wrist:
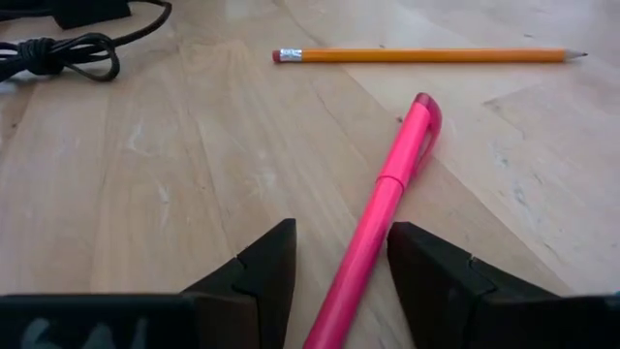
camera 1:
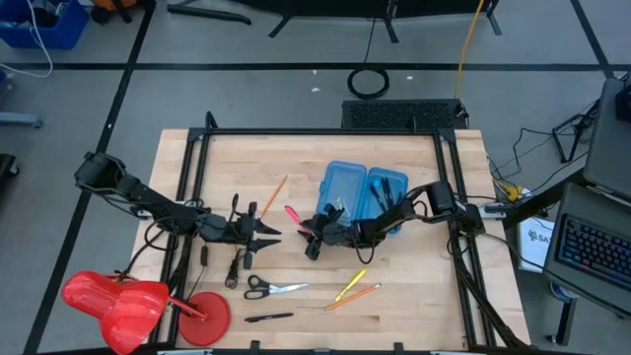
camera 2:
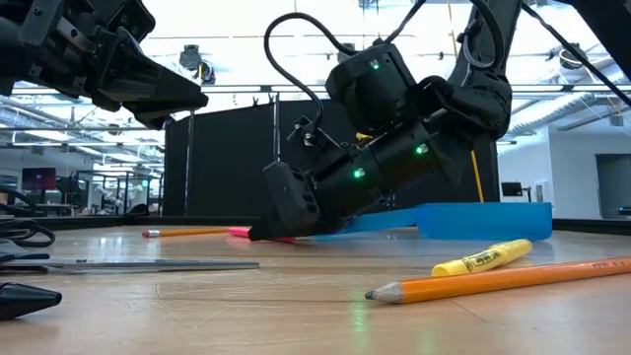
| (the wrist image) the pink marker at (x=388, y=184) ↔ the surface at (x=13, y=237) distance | 13.7 cm |
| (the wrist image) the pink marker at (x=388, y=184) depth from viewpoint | 11.1 cm |
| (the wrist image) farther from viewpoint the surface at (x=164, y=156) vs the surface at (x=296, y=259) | the surface at (x=164, y=156) |
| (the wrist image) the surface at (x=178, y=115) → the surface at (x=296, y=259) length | 10.2 cm |
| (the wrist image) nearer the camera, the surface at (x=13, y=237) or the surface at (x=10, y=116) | the surface at (x=13, y=237) |
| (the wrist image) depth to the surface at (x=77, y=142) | 14.9 cm |
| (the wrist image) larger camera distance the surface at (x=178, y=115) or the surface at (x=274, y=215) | the surface at (x=178, y=115) |
